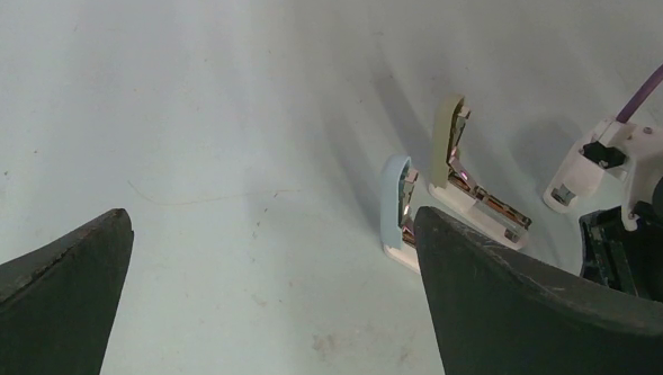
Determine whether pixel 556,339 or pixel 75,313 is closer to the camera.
pixel 556,339
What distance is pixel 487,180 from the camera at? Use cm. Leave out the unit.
53.0
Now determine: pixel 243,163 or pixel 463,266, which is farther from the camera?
pixel 243,163
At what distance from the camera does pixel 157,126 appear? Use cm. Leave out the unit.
46.8
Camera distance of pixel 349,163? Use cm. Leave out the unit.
50.0
